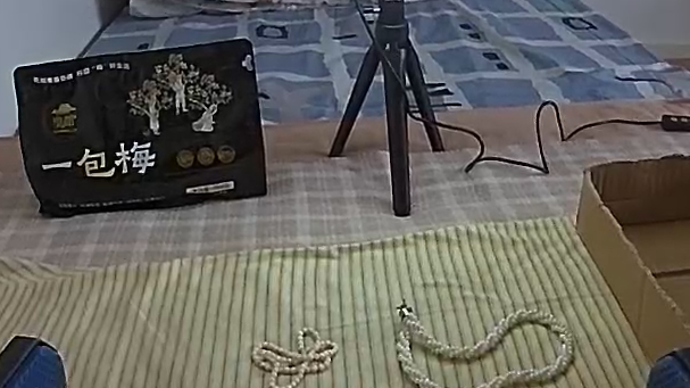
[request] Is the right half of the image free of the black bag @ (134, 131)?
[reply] yes
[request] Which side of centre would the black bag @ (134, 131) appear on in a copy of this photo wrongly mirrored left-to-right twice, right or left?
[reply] left
